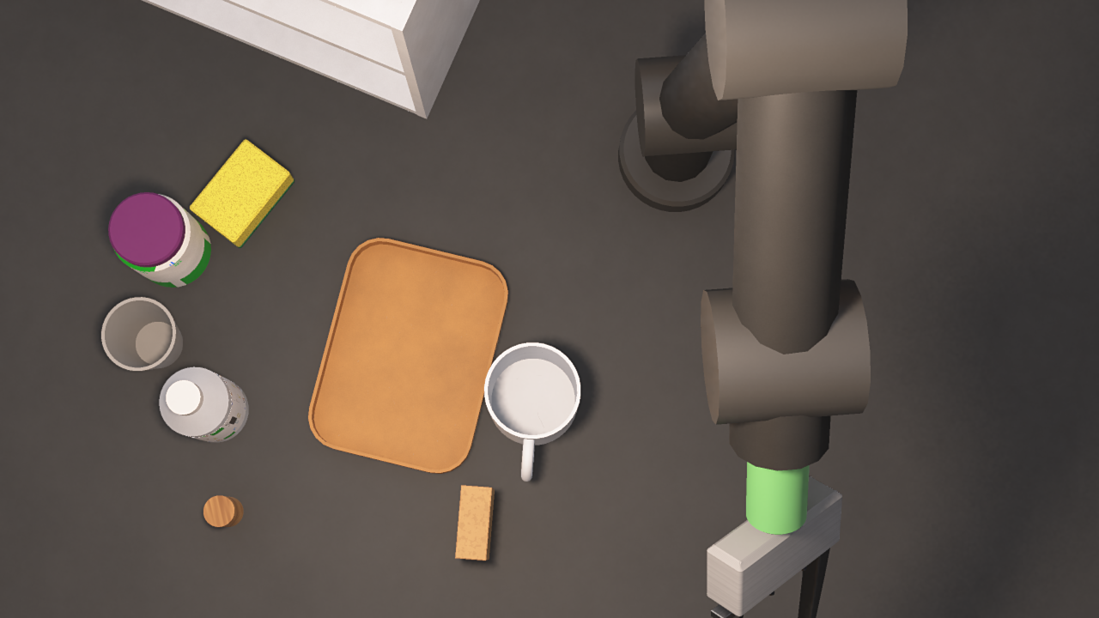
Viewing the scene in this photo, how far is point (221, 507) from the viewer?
57.92 inches

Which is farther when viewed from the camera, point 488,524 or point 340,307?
point 340,307

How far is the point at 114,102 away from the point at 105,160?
0.06m

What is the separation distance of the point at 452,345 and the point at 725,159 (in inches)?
12.54

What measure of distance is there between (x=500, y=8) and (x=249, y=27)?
24.9 cm

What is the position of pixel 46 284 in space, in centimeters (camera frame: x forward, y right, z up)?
(154.5, -48.9, 2.4)

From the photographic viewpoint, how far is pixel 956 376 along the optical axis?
5.039 feet

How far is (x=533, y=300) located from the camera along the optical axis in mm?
1545

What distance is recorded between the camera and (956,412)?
60.28 inches

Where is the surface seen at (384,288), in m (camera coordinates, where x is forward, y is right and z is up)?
(1.543, -0.160, 0.020)

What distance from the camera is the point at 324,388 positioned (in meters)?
1.53

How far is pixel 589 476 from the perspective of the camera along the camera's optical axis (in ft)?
4.99

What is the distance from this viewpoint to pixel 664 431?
5.011ft

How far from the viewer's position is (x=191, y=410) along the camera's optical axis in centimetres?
138.6

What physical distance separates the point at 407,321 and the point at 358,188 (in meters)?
0.14

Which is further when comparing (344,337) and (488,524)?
(344,337)
